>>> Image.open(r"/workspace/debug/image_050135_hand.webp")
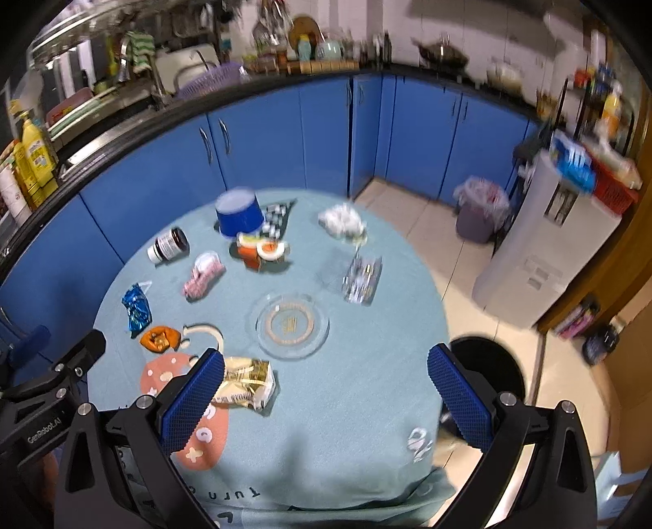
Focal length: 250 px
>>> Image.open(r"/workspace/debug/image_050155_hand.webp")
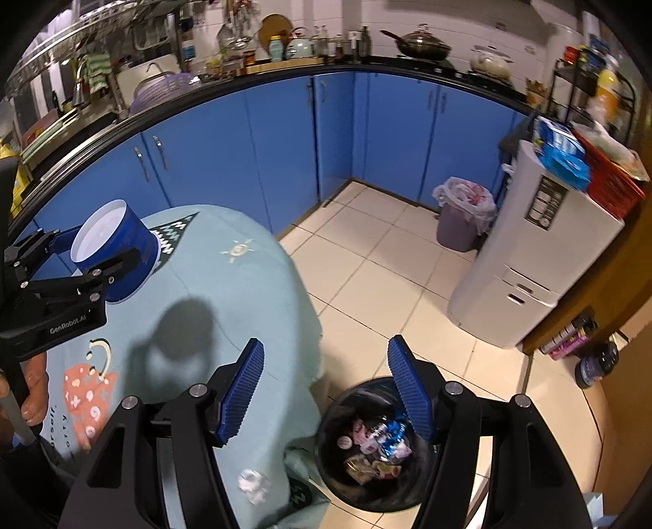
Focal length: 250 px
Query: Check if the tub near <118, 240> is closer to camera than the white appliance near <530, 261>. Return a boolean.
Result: True
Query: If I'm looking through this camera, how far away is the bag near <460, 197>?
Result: 98.6 cm
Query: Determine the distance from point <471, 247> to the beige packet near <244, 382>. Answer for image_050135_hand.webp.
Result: 136.2 cm
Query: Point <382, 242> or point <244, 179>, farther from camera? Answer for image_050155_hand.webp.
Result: Point <382, 242>
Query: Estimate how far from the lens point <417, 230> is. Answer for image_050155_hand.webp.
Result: 126.1 cm
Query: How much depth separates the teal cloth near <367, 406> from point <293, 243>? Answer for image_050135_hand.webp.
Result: 15.7 cm
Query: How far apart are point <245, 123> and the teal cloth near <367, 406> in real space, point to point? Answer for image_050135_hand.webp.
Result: 75.3 cm
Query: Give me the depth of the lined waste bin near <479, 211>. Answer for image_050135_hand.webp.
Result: 107.1 cm
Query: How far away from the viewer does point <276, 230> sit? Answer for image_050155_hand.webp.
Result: 117.3 cm
